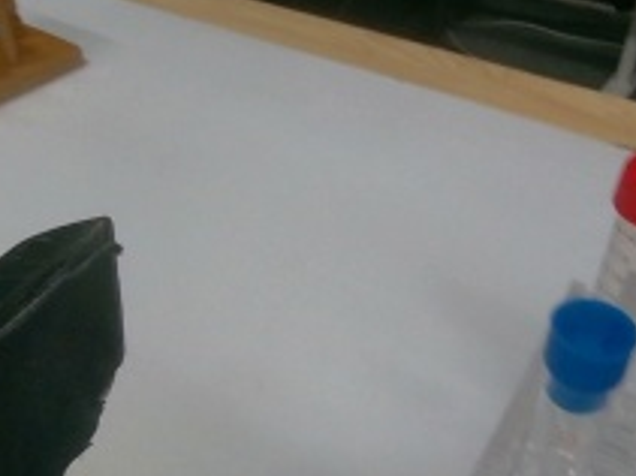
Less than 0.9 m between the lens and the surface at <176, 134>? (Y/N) Y.
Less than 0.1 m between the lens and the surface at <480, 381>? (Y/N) N.
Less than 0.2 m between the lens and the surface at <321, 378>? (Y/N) N.
